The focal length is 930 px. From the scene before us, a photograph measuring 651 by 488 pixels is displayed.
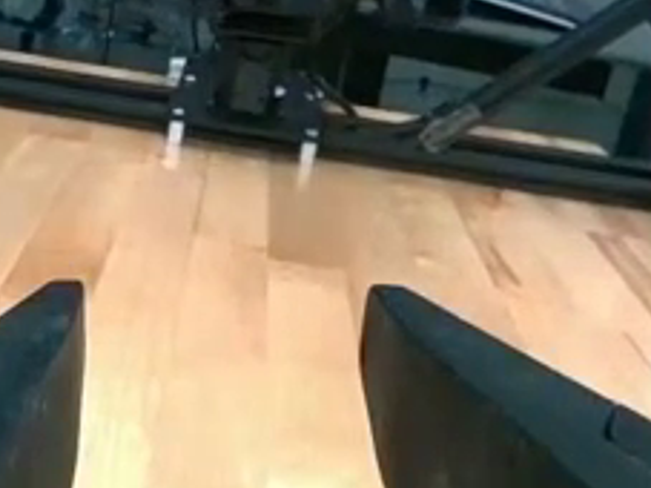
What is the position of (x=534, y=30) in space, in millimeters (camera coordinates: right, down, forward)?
(254, -267, 1204)

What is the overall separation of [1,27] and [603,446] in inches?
122.46

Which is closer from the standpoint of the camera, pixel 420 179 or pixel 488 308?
pixel 488 308

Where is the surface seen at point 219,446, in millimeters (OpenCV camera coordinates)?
(-47, 87, 409)

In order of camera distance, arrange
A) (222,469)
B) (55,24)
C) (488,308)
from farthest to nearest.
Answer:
(55,24) > (488,308) > (222,469)

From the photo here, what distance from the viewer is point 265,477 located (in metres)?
0.396

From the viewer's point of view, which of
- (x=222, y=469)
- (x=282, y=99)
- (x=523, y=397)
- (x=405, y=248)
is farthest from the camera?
(x=282, y=99)

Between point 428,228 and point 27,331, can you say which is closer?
point 27,331

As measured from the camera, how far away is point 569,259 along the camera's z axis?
709mm

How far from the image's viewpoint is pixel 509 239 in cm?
72.1

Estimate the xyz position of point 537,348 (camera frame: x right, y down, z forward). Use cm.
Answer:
(11.6, 5.8, 56.4)

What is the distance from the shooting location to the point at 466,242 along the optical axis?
69.6 cm

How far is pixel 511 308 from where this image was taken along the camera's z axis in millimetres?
607

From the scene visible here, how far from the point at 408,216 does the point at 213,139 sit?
182 millimetres

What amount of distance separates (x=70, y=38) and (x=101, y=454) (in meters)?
2.623

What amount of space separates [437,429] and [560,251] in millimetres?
647

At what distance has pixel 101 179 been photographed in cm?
65.9

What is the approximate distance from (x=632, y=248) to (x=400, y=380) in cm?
69.4

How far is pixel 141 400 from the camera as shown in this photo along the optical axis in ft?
1.395

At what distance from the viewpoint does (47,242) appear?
0.547 meters

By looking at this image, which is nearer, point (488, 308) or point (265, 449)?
point (265, 449)

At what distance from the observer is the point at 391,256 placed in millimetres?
643
